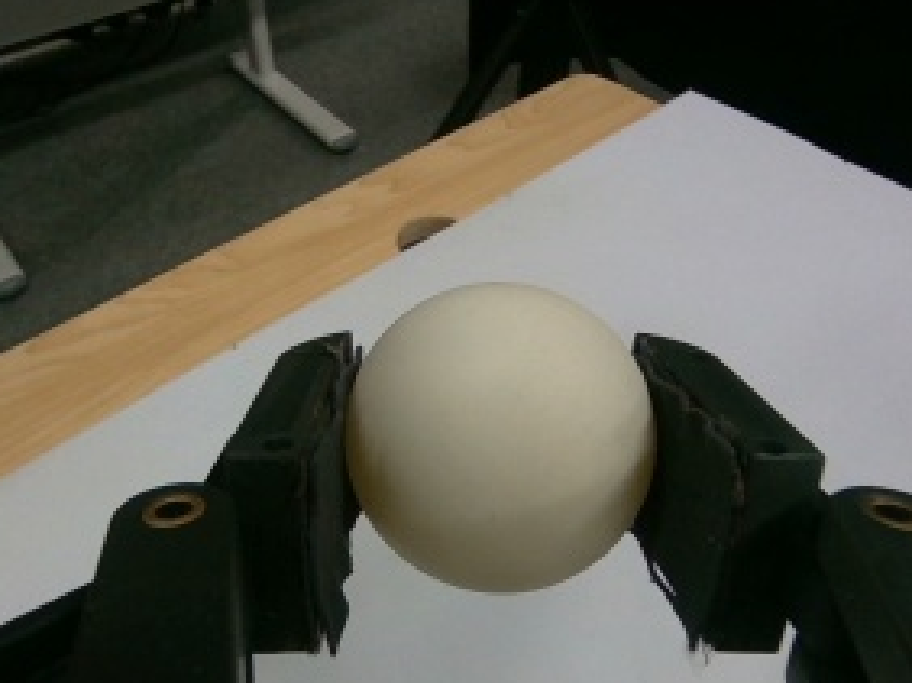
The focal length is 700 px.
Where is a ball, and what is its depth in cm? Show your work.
Position in the image: (499, 419)
Opposite edges: (347, 436), (654, 436)
Span in pixels = 654 - 347 = 307 px
True span ≈ 4.0 cm
Depth = focal length × true span / span in pixels = 700 × 4.0 / 307 = 9.1 cm
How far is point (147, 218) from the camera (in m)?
1.408
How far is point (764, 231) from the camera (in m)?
0.422
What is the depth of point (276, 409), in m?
0.084
